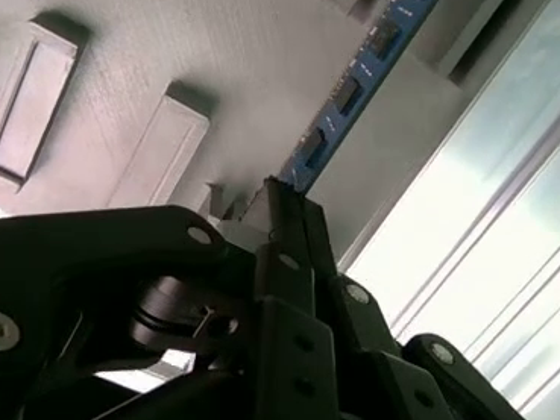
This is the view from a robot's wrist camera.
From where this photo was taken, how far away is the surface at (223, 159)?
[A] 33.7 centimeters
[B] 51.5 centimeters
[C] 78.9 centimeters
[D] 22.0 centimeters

D

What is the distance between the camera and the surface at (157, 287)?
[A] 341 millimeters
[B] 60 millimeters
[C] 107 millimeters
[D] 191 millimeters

C

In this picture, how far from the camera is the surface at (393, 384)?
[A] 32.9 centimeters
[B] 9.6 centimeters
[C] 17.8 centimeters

B

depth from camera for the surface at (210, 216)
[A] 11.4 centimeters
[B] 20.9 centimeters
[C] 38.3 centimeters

B

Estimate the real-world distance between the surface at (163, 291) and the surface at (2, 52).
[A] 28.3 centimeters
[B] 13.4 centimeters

B

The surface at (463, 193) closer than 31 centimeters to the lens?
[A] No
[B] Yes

B

